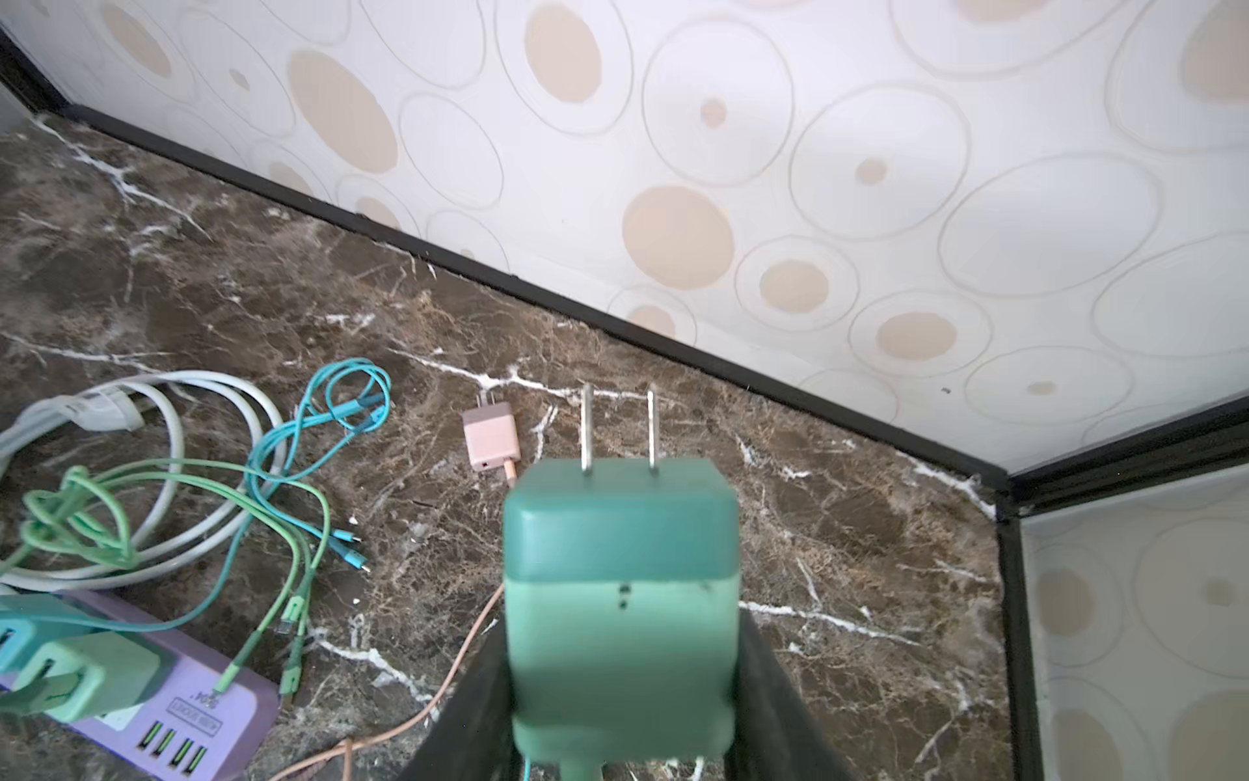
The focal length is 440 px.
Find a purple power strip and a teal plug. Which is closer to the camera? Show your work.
Purple power strip: pixel (192, 736), depth ≈ 25.8 cm
Teal plug: pixel (622, 573), depth ≈ 7.5 cm
Compare the depths: 7.5 < 25.8
Closer: teal plug
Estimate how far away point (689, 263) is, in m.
0.407
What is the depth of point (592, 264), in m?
0.451
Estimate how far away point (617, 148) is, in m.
0.344
